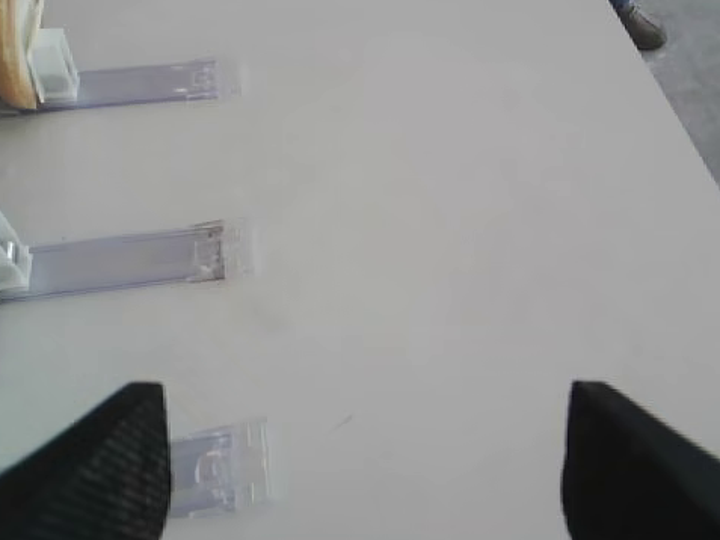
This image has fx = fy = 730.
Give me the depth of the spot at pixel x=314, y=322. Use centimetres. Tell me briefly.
Along the camera's viewing axis, the spot at pixel x=314, y=322 is 37.9 centimetres out.
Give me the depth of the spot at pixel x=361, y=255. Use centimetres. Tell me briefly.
Along the camera's viewing axis, the spot at pixel x=361, y=255 is 40.5 centimetres out.
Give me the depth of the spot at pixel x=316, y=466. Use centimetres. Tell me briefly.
Along the camera's viewing axis, the spot at pixel x=316, y=466 is 33.2 centimetres out.
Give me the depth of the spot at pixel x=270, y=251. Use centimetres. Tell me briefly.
Along the camera's viewing axis, the spot at pixel x=270, y=251 is 40.7 centimetres out.
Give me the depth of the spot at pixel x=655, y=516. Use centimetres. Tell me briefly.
Along the camera's viewing axis, the spot at pixel x=655, y=516 is 8.9 centimetres out.
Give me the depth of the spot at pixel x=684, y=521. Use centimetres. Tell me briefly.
Along the camera's viewing axis, the spot at pixel x=684, y=521 is 8.1 centimetres out.
